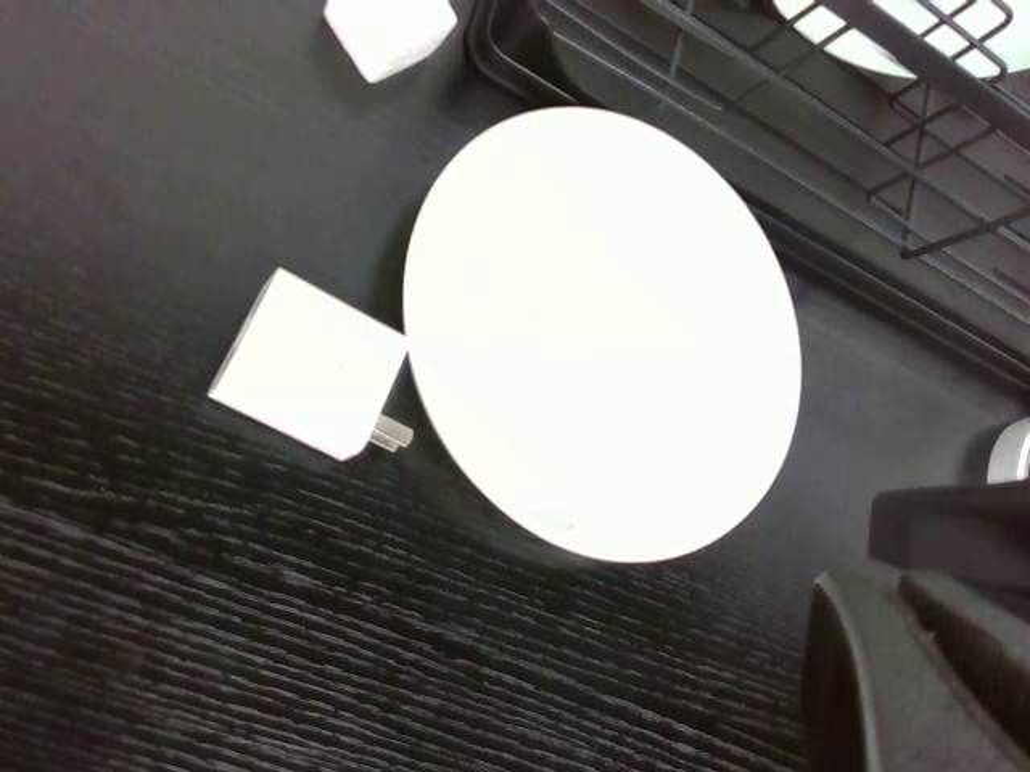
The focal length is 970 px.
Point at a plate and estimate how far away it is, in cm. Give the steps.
Pixel: (604, 330)
Endpoints: (602, 110), (602, 558)
Span in the image = 558 - 110 = 448 px
Actual span ≈ 19.2 cm
Depth = focal length × actual span / span in the image = 970 × 19.2 / 448 = 41.6 cm
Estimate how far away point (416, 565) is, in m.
0.364
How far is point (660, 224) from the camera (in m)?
0.448
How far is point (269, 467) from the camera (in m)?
0.349
